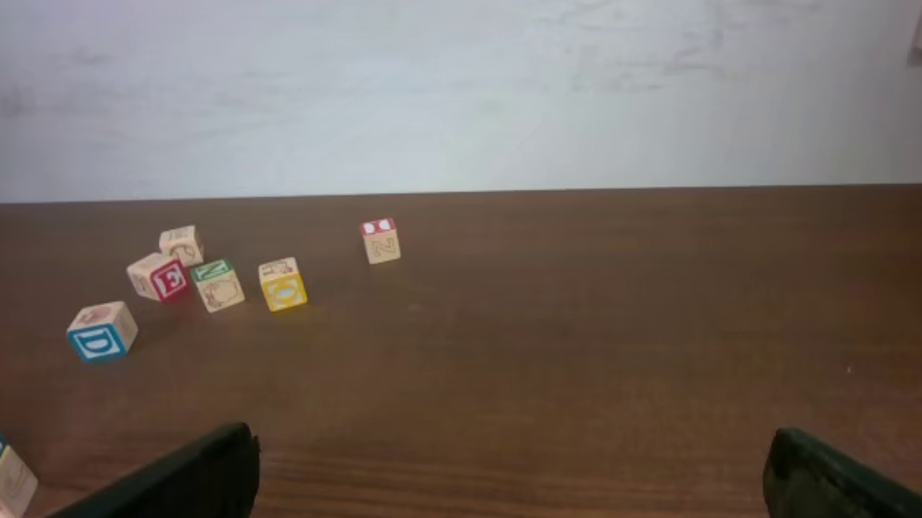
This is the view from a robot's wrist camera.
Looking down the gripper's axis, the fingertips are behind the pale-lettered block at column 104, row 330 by 25.8 centimetres.
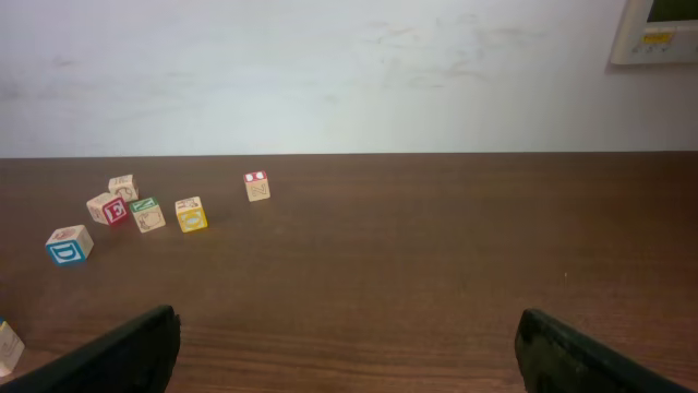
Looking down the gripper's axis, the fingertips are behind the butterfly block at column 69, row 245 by 25.5 centimetres.
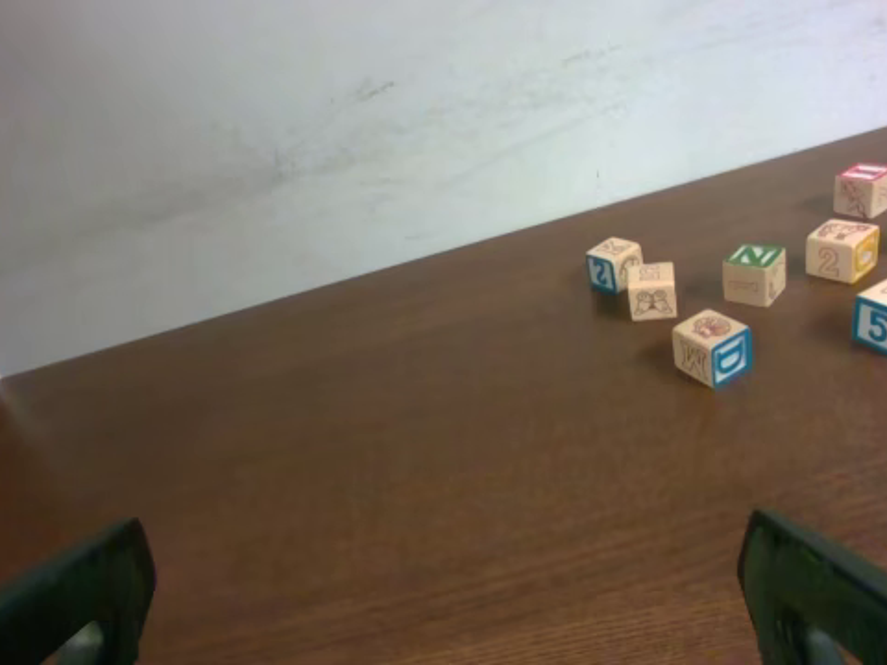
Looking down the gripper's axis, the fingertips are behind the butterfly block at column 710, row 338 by 23.1 centimetres.
